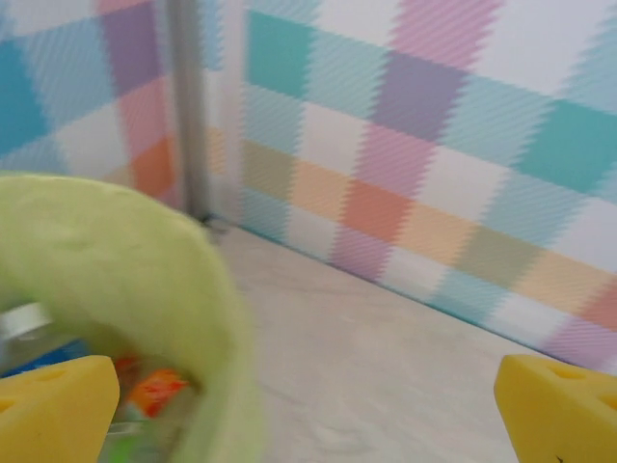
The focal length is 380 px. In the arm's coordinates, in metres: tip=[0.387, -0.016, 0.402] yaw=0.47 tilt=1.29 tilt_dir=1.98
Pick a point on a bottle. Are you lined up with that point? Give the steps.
Bottle: at (37, 344)
Spot straight below the gripper: below the image
Error right in the image ≈ -0.176 m
Error up in the image ≈ 0.117 m
Image right, in the arm's axes = (cos(yaw), sin(yaw)) = (cos(0.47), sin(0.47)) = (0.892, 0.453)
Image up, in the arm's axes = (-sin(yaw), cos(yaw)) = (-0.453, 0.892)
Move = error right × image right + error up × image up = -0.176 × (0.892, 0.453) + 0.117 × (-0.453, 0.892) = (-0.210, 0.025) m
New position = tip + move = (0.387, -0.016) + (-0.210, 0.025) = (0.177, 0.009) m
Distance to move = √((-0.210)² + 0.025²) = 0.211 m
Lined up (within 0.02 m)? 0.211 ≥ 0.02, so no
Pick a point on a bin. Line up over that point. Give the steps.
Bin: at (93, 250)
Spot straight below the gripper: below the image
Error right in the image ≈ -0.140 m
Error up in the image ≈ 0.165 m
Image right, in the arm's axes = (cos(yaw), sin(yaw)) = (cos(0.47), sin(0.47)) = (0.892, 0.453)
Image up, in the arm's axes = (-sin(yaw), cos(yaw)) = (-0.453, 0.892)
Move = error right × image right + error up × image up = -0.140 × (0.892, 0.453) + 0.165 × (-0.453, 0.892) = (-0.200, 0.084) m
New position = tip + move = (0.387, -0.016) + (-0.200, 0.084) = (0.187, 0.068) m
Distance to move = √((-0.200)² + 0.084²) = 0.217 m
Lined up already (within 0.02 m)? 0.217 ≥ 0.02, so no
